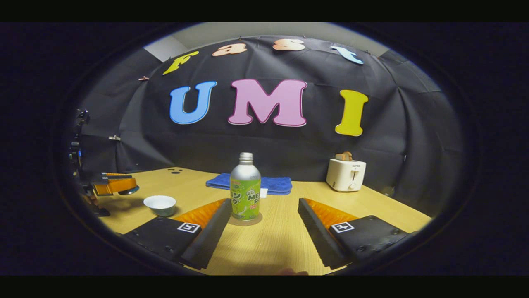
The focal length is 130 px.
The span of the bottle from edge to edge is 6.0cm.
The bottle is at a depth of 24.5cm.
